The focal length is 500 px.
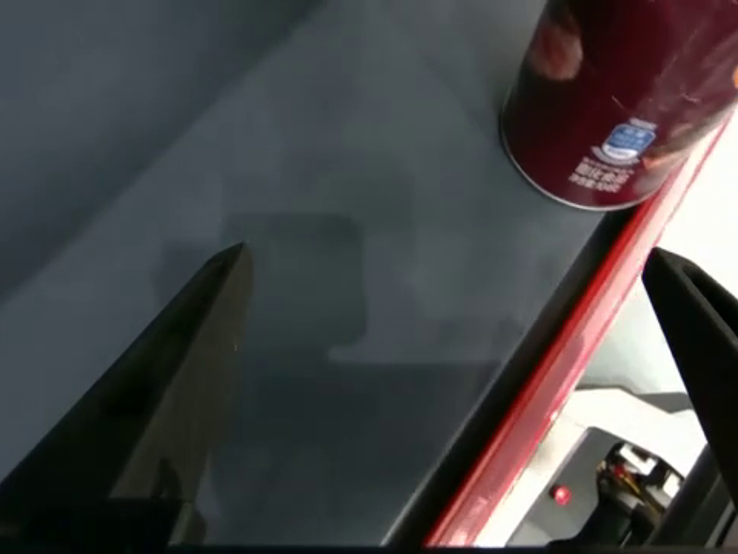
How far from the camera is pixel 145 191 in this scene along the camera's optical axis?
18.3 centimetres

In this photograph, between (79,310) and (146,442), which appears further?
(79,310)

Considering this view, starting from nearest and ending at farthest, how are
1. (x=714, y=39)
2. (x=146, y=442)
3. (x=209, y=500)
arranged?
(x=146, y=442)
(x=714, y=39)
(x=209, y=500)

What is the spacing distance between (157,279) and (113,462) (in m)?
0.107

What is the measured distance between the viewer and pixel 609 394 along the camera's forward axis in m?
0.858

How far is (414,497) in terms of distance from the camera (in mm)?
147

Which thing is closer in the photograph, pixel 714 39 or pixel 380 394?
pixel 714 39

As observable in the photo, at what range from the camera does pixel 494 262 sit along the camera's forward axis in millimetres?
170

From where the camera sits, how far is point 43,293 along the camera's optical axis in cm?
17.2

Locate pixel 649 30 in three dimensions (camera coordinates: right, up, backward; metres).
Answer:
(0.064, 0.057, -0.110)

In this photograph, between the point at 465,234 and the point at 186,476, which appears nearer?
the point at 186,476

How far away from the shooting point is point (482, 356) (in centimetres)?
16.0

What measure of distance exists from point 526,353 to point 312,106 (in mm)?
119

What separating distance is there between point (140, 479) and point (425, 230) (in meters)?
0.120

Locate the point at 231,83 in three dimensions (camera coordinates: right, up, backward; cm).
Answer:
(-5.1, 7.3, -19.7)

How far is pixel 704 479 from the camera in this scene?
14.06 inches

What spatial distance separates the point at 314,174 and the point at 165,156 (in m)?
0.054

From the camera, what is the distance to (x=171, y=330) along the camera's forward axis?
3.87 inches

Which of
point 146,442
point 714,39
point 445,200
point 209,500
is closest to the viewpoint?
point 146,442

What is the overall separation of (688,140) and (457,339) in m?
0.091

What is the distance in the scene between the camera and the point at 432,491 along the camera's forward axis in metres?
0.150

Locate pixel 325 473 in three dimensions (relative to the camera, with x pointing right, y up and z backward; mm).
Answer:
(-13, -58, -150)
